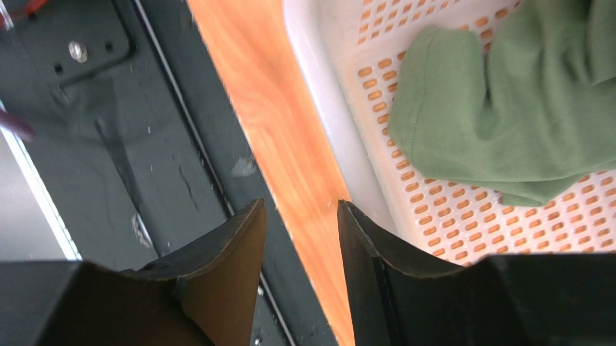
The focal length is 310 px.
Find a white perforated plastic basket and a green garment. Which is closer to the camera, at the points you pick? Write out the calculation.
White perforated plastic basket: pixel (424, 200), depth: about 24.1 cm
Green garment: pixel (520, 92), depth: about 19.6 cm
Depths: 19.6 < 24.1
Closer: green garment
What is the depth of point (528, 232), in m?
0.24
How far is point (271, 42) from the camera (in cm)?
23.4
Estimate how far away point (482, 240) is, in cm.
24.4
